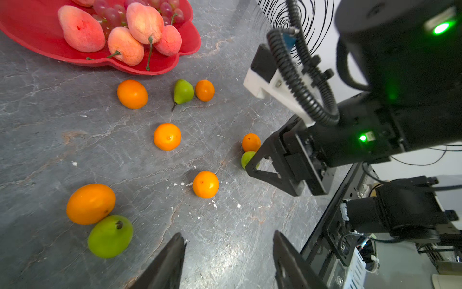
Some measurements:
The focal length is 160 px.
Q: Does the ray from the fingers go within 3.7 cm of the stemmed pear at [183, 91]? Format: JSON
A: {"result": false}
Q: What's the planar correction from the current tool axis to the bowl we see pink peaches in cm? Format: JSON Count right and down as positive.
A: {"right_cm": -16.5, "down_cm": -11.7}
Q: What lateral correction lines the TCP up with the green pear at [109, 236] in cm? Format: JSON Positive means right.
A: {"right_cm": -9.6}
